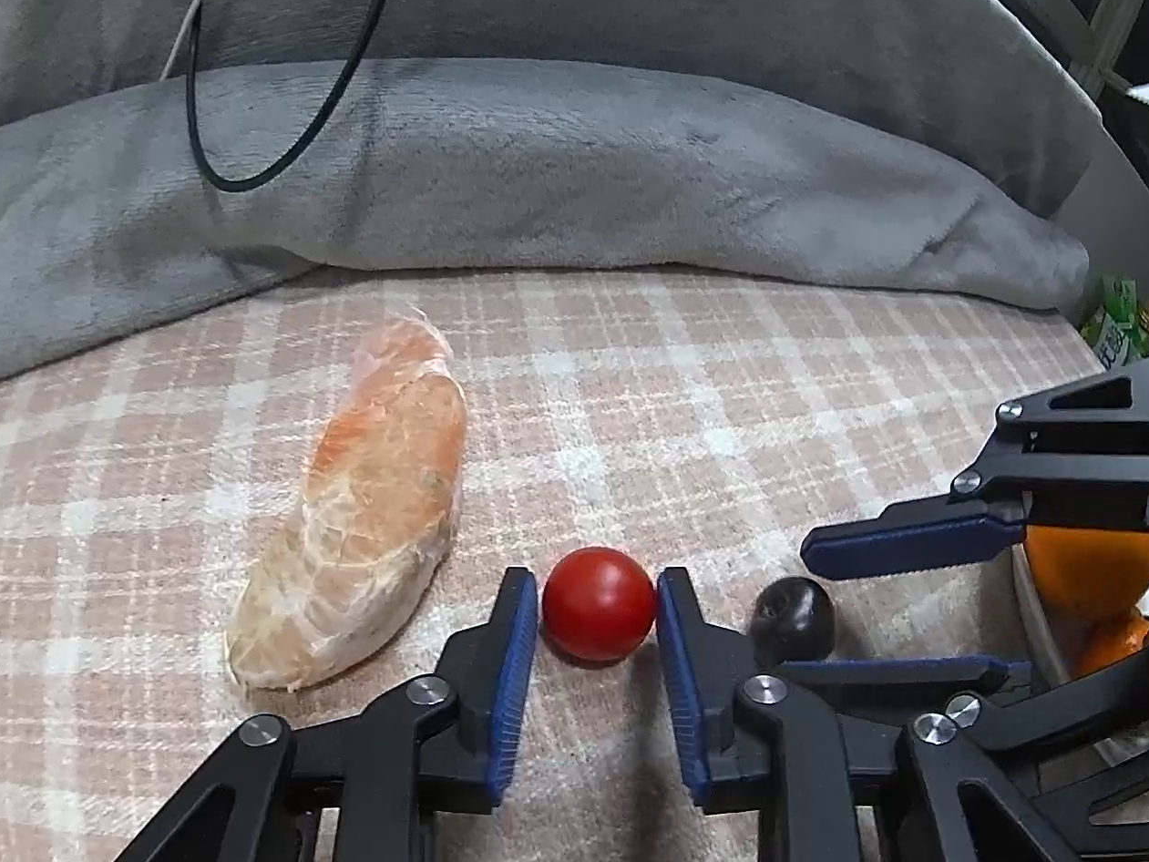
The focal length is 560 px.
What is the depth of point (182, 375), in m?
0.137
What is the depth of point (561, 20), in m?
0.173
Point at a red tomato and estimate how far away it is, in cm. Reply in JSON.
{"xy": [600, 605], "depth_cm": 11.2}
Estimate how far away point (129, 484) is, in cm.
11.2
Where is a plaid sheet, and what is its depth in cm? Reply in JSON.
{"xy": [595, 371], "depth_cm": 18.0}
